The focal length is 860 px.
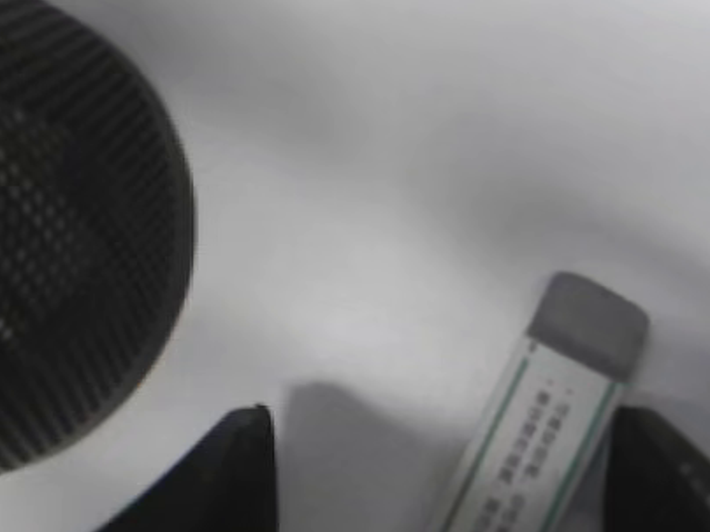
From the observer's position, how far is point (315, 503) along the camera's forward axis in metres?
0.133

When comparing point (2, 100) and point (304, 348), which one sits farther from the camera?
point (304, 348)

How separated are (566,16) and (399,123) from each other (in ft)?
0.098

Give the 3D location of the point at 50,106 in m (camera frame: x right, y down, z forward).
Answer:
(-0.037, -0.019, 0.107)

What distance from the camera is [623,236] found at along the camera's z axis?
0.124m

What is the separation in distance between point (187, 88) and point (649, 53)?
0.072m

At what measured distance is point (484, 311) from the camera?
0.128 metres

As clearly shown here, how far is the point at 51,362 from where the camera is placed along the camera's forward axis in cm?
11.1

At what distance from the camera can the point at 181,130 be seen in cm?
14.0

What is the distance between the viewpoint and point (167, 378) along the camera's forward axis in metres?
0.139

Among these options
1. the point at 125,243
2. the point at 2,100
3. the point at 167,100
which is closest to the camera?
the point at 2,100

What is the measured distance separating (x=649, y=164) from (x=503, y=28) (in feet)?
0.099

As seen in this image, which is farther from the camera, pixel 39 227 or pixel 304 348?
pixel 304 348

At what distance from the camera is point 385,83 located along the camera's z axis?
0.437 feet

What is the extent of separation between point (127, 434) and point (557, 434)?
67 millimetres

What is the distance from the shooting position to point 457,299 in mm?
129

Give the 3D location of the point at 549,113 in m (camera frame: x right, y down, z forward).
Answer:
(0.029, -0.023, 0.127)

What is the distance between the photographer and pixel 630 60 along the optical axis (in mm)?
125

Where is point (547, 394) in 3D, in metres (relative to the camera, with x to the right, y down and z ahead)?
(0.026, 0.017, 0.116)

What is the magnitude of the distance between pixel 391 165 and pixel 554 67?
0.095 ft

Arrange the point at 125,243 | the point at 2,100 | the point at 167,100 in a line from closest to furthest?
the point at 2,100 → the point at 125,243 → the point at 167,100

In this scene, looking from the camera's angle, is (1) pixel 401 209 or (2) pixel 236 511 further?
(1) pixel 401 209

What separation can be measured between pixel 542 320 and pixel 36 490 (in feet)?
0.276
